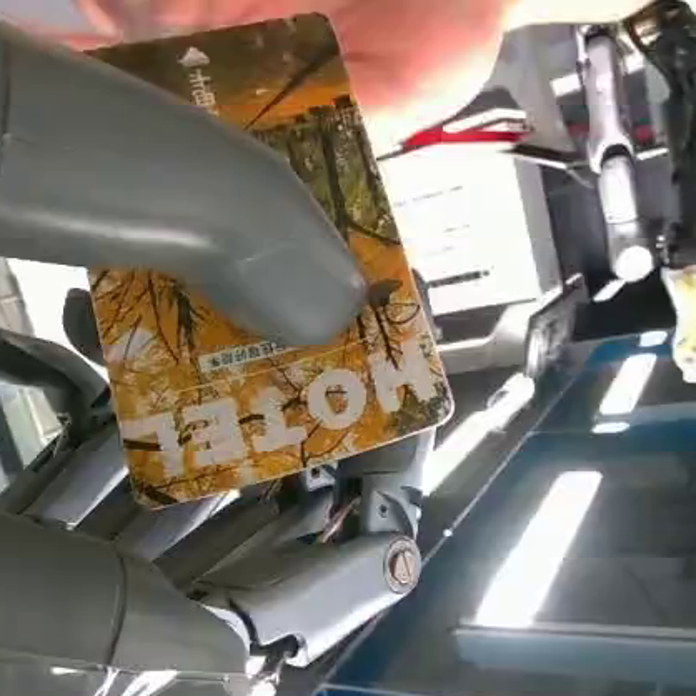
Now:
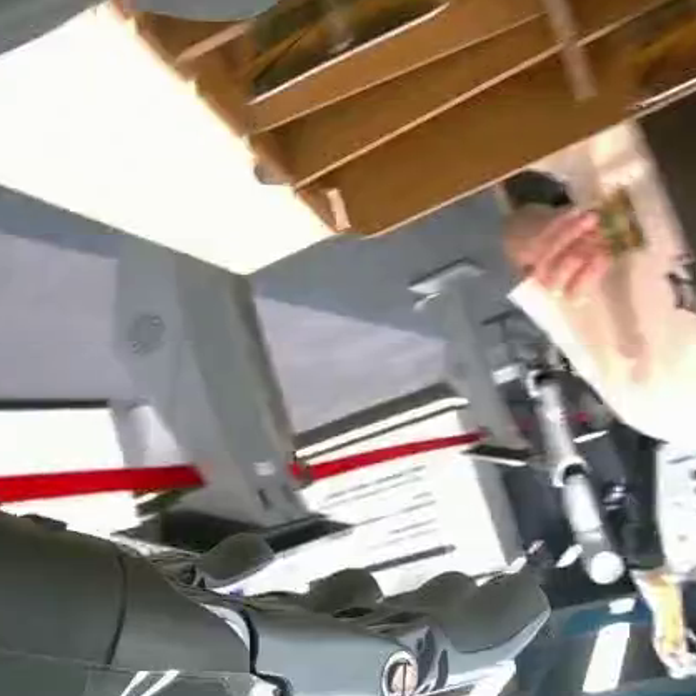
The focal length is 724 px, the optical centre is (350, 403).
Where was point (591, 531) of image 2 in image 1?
[625, 223]
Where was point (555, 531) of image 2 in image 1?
[597, 263]
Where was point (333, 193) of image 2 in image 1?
out of view
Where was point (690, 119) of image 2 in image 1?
out of view
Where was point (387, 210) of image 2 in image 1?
out of view
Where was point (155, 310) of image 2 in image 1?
out of view
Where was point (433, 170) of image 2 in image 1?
out of view
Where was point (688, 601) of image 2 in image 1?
out of view
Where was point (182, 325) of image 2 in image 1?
out of view
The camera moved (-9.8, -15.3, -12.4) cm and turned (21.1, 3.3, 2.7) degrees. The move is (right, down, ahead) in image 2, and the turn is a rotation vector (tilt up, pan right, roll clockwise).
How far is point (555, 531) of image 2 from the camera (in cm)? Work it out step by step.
Match in image 1: (597, 263)
Lens distortion: small
With the camera's turn undone = (597, 263) rotated by (-21.1, -3.3, -2.7) degrees = (549, 522)
Disparity in y = 522 − 531 = -9 px, too small to triangulate
Depth ≈ 906.9 cm
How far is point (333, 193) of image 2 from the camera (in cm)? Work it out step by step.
Match in image 1: out of view, so can't triangulate
Depth ≈ 28.0 cm
